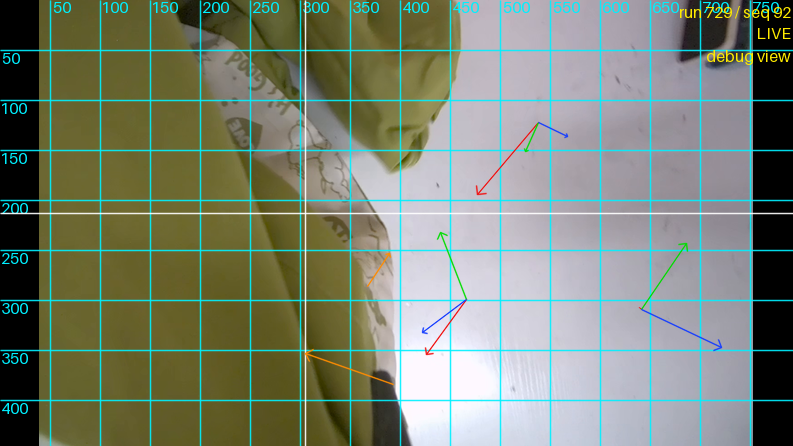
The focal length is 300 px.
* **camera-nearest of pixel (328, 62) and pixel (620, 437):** Pixel (328, 62)
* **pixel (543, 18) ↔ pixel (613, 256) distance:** 23.8 cm
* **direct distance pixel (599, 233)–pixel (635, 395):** 16.6 cm
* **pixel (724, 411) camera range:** 37.8 cm
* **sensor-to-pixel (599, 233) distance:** 33.2 cm
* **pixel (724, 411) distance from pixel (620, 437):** 14.0 cm
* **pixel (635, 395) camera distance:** 34.5 cm
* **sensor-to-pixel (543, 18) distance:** 31.6 cm
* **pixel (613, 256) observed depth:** 33.7 cm
